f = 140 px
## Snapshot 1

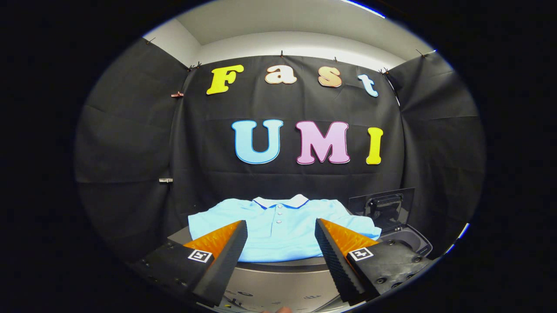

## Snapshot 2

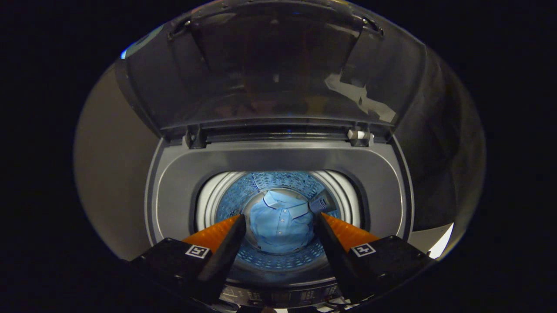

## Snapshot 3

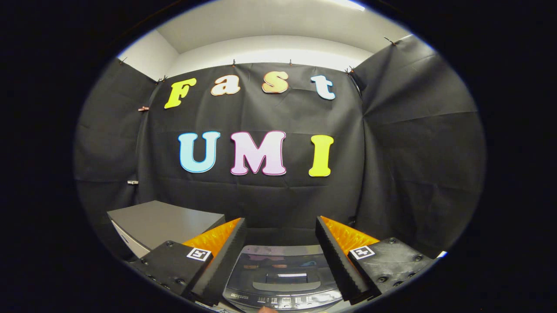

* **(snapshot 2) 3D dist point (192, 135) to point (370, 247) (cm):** 24.9
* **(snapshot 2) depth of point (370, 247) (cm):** 6.6
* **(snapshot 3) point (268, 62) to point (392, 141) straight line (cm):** 118.0
